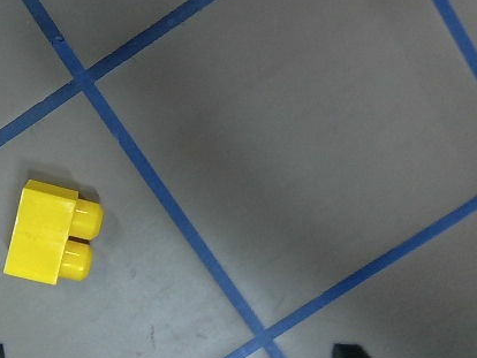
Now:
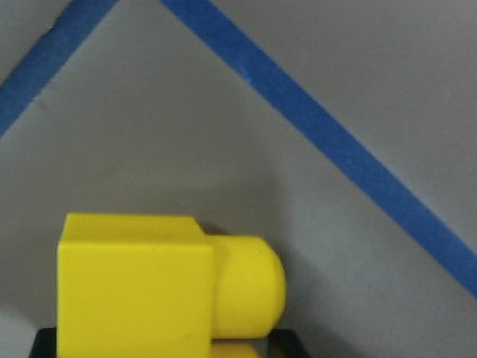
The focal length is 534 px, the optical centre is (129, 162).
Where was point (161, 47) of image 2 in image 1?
[85, 118]
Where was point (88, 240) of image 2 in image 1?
[36, 188]
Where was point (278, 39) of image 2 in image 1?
[133, 127]
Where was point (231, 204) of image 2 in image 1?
[100, 189]
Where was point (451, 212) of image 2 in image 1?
[190, 214]
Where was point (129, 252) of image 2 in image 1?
[50, 196]
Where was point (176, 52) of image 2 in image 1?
[91, 122]
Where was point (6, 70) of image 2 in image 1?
[19, 112]
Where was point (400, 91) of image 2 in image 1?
[178, 159]
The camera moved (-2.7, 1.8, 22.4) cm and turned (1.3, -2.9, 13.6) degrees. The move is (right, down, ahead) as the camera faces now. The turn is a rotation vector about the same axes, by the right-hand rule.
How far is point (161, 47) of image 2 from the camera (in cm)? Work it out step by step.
Match in image 1: (85, 118)
Lens distortion: small
With the camera's turn undone = (85, 118) rotated by (-1.3, 2.9, -13.6) degrees = (104, 139)
Shift in y = 139 − 47 = 92 px
Pixels from centre = 139 − 162 = -23 px
Depth = (focal length × move down − pixels from centre × move ahead) / shift = (534 × 1.8 − (-23) × 22.4) / 92 = (961.2 − (-515.2)) / 92 = 1476.4 / 92 = 16.0 cm
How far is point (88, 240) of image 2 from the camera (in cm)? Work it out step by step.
Match in image 1: (36, 188)
Lens distortion: small
With the camera's turn undone = (36, 188) rotated by (-1.3, 2.9, -13.6) degrees = (73, 218)
Shift in y = 218 − 240 = -22 px
Pixels from centre = 218 − 162 = 56 px
Depth = (focal length × move down − pixels from centre × move ahead) / shift = (534 × 1.8 − 56 × 22.4) / (-22) = (961.2 − 1254.4) / (-22) = -293.2 / (-22) = 13.3 cm
